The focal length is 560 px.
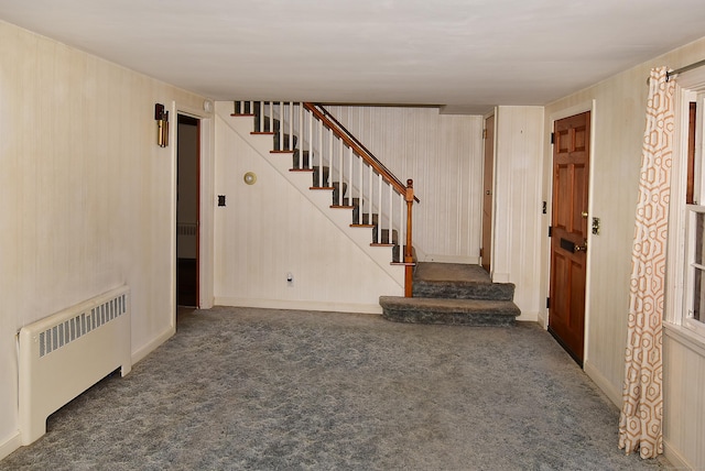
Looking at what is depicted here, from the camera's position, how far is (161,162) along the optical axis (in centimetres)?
493

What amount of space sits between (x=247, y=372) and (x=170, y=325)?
1269mm

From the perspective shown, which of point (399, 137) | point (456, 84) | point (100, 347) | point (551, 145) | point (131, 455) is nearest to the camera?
point (131, 455)

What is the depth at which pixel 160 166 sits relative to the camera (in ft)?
16.1

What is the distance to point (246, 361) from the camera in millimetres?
4625

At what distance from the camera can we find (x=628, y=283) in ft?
12.1

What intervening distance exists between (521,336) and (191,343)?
10.3ft

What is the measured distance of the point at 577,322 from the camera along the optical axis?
189 inches

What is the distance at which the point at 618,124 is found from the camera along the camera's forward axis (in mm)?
3922

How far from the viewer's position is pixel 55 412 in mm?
3514

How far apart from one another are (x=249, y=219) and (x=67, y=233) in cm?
295

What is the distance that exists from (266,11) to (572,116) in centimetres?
334

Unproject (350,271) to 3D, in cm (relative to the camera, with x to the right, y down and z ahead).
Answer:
(-2, 40, 633)

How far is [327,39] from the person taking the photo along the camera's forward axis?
3084 mm

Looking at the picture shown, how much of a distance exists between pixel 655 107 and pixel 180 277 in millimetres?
6482

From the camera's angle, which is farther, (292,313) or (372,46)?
(292,313)

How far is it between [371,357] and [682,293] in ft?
8.15

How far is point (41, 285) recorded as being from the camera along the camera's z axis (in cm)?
329

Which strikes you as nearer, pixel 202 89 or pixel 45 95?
pixel 45 95

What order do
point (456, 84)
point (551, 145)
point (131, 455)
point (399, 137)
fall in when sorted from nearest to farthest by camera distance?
point (131, 455) < point (456, 84) < point (551, 145) < point (399, 137)

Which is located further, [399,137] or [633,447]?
[399,137]

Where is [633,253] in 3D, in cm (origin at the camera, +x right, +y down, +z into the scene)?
(157, 10, 313)

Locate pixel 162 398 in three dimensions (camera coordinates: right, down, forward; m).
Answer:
(-1.29, 1.11, 3.82)
